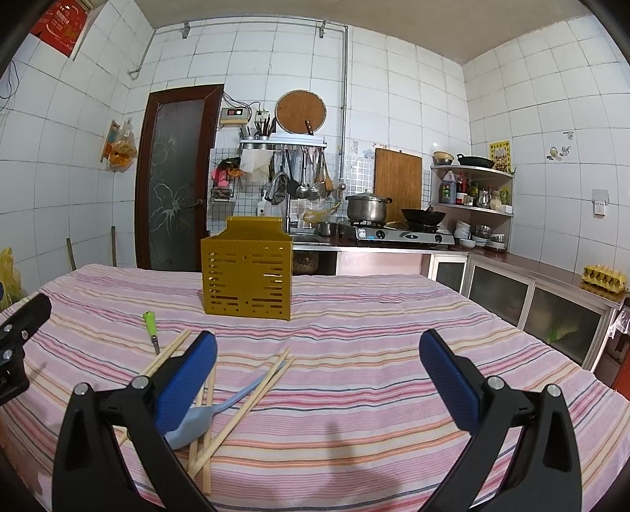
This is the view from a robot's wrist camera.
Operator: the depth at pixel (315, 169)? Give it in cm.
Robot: 163.5 centimeters.
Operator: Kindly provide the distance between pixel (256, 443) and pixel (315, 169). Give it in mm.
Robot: Just about 1664 millimeters.
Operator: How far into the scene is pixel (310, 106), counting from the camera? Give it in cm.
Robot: It's roughly 157.0 centimeters from the lens.
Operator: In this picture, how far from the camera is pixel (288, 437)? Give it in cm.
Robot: 16.3 centimeters.
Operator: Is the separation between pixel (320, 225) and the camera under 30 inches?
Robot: No
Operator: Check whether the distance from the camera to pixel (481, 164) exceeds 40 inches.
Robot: Yes
